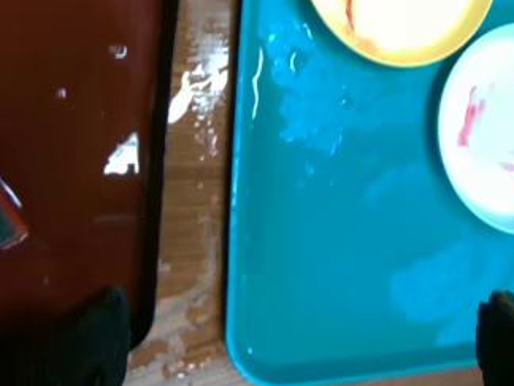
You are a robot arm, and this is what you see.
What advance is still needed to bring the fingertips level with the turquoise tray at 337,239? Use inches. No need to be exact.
Around 10 in.

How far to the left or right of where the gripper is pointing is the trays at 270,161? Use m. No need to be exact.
Left by 0.03 m.

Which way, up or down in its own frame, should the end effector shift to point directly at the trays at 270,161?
Down.

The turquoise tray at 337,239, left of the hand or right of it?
Right.

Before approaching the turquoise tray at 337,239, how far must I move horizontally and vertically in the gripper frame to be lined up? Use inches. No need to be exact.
Right by 1 in, then down by 7 in.

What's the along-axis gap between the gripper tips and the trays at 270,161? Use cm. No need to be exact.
Around 27 cm.

